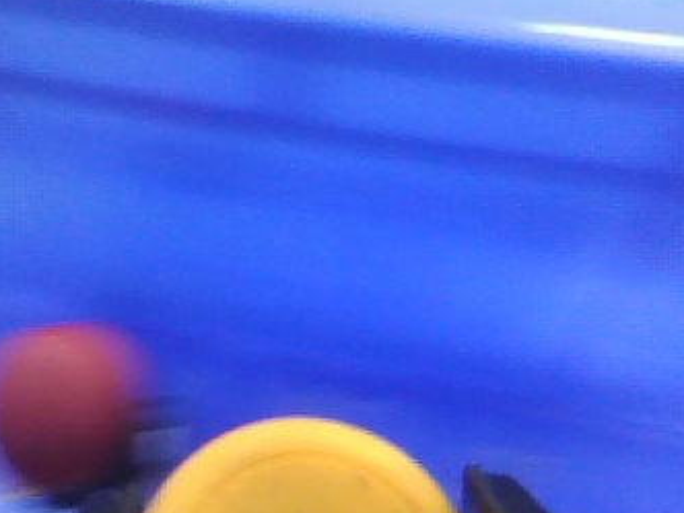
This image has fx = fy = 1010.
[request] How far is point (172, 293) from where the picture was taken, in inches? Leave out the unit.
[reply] 10.5
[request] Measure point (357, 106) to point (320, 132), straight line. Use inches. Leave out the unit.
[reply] 0.5
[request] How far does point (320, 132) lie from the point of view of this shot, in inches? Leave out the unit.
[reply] 7.4
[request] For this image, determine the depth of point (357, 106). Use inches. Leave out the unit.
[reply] 7.0
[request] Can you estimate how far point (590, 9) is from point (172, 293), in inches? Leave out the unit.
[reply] 5.7
